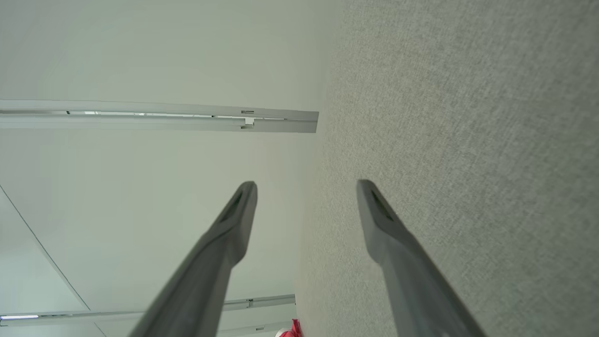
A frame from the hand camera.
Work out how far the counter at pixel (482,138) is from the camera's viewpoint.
Depth: 12.5 centimetres.
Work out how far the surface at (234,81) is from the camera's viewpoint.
Depth: 66.8 centimetres.
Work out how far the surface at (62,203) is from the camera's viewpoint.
Depth: 77.3 centimetres.
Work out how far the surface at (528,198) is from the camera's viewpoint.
Depth: 10.7 centimetres.
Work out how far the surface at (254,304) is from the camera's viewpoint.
Depth: 132.7 centimetres.
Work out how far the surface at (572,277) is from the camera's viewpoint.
Depth: 9.3 centimetres.
